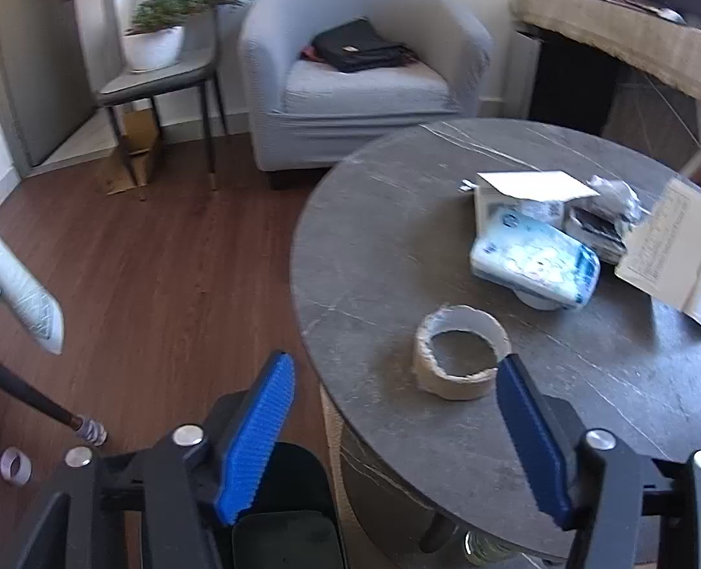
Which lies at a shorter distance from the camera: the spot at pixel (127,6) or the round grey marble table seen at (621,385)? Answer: the round grey marble table seen at (621,385)
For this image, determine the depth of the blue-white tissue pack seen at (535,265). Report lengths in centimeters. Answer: 21.6 cm
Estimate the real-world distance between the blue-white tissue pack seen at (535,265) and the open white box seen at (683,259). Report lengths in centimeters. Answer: 10.4 cm
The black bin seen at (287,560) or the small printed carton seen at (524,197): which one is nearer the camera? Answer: the small printed carton
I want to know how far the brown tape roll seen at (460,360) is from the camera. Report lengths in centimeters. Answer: 20.7 cm
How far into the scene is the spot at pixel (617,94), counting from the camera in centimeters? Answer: 133.0 cm
